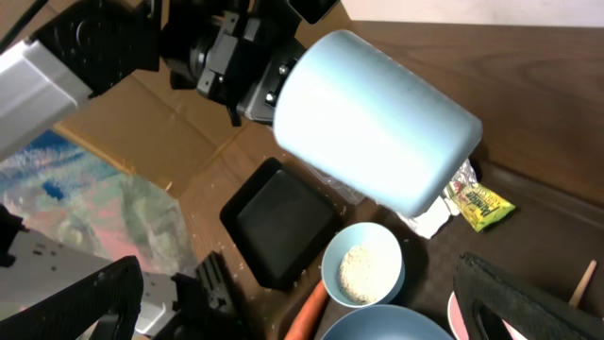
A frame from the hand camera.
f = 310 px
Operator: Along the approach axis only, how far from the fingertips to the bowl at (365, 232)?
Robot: 30.2 centimeters
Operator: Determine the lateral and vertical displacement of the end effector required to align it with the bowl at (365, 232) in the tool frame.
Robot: right 9.6 centimeters, down 20.3 centimeters
